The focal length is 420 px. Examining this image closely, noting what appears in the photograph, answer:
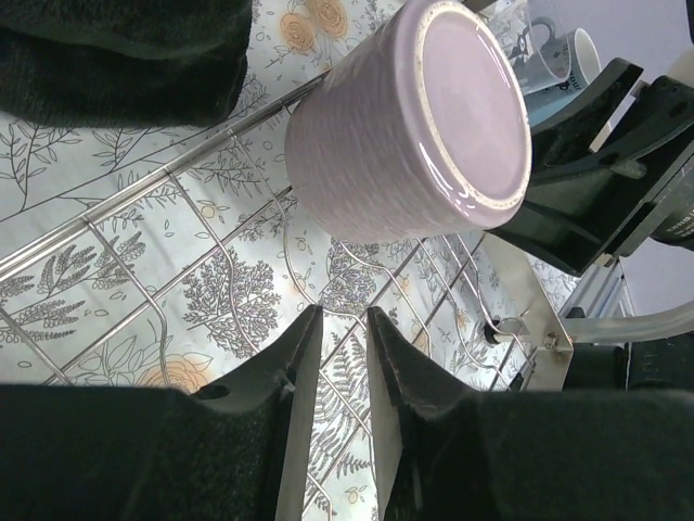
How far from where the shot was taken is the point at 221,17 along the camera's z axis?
0.536ft

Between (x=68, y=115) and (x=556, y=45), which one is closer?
(x=68, y=115)

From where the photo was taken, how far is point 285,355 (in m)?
0.100

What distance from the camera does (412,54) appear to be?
0.496 ft

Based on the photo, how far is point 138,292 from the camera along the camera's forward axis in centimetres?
20.6

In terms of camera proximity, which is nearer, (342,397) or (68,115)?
(68,115)

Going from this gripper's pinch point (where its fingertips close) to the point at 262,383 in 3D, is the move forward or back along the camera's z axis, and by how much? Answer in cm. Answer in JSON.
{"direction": "back", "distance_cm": 6.6}

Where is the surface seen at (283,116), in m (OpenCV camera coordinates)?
(-0.044, -0.100, 0.279)

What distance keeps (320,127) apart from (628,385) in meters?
0.390

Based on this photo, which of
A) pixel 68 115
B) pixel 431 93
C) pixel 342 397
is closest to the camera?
pixel 431 93

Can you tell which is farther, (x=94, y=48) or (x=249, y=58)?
(x=249, y=58)

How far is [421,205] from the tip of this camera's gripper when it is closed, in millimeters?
55

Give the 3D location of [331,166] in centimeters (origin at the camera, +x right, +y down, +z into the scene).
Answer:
(-0.8, -4.4, 18.4)

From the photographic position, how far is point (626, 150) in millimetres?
201

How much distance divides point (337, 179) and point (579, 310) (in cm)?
47.8

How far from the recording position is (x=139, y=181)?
0.213 metres

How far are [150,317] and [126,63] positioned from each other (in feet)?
0.381

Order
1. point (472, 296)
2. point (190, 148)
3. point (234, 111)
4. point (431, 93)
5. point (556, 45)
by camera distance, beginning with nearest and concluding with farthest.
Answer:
point (431, 93), point (190, 148), point (234, 111), point (472, 296), point (556, 45)

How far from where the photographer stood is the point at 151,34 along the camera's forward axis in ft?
0.495

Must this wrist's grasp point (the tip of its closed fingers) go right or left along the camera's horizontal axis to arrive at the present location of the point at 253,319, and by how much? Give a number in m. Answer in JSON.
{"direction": "left", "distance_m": 0.053}

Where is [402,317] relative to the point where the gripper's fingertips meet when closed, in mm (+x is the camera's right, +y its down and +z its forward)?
(45, 20, 180)

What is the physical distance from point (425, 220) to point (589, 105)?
153 millimetres

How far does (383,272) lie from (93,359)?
7.77 inches

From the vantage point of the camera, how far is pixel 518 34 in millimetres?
430

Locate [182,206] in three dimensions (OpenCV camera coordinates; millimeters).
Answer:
(-90, -33, 226)

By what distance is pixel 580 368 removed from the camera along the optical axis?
444mm

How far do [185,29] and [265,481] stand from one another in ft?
0.530
